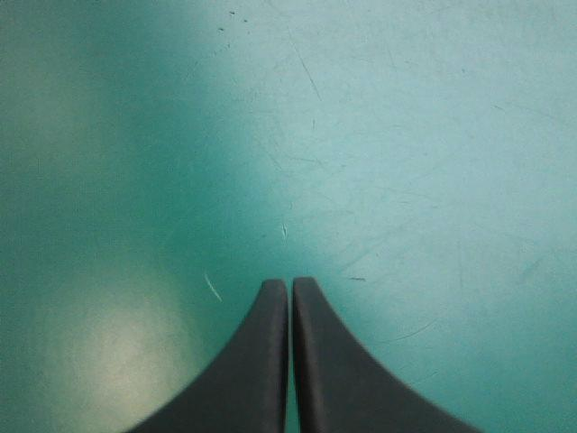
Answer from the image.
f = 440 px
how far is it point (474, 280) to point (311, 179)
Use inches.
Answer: 4.3
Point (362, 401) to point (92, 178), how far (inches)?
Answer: 10.0
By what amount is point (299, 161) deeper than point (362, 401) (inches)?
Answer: 8.2
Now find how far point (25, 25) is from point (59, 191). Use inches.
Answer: 4.6
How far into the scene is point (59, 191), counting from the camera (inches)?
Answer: 10.9
